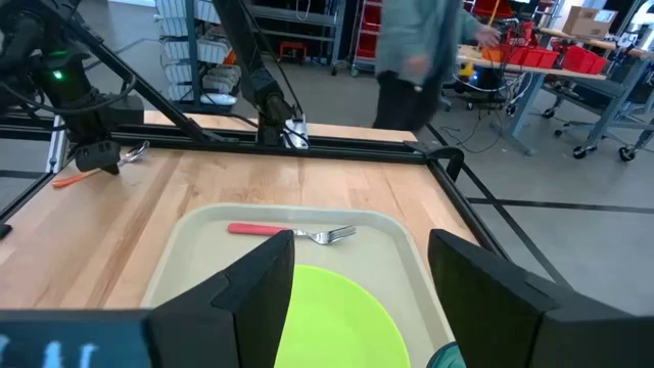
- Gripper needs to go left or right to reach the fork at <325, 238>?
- left
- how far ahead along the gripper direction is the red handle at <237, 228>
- 34 cm
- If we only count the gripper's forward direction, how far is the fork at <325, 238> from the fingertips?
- 35 cm
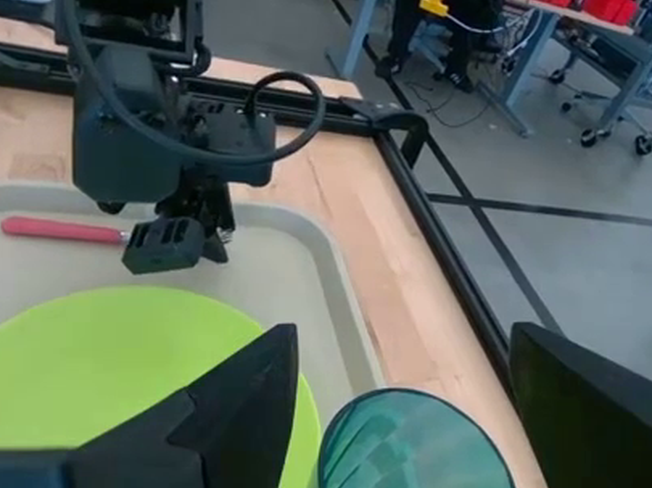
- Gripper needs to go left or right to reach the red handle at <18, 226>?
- left
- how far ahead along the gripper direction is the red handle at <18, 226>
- 32 cm
